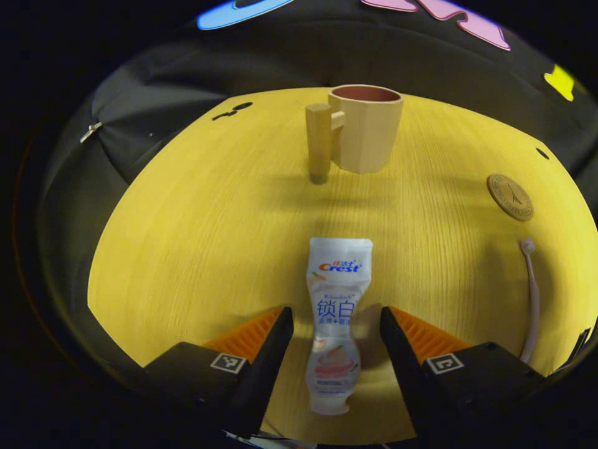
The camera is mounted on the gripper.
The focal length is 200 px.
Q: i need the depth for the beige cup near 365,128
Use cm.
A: 15.9
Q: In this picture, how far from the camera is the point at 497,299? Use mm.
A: 103
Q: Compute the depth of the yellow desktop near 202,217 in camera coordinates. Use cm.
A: 22.2
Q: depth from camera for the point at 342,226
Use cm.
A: 18.6
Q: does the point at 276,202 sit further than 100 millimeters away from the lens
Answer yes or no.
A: Yes
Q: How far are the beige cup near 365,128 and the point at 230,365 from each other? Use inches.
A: 8.5
